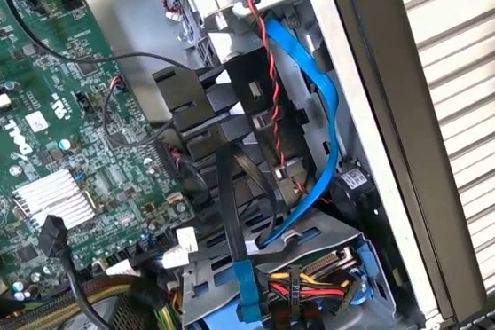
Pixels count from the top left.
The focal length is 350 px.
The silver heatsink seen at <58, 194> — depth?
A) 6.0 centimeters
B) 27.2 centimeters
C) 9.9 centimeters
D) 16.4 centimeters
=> B
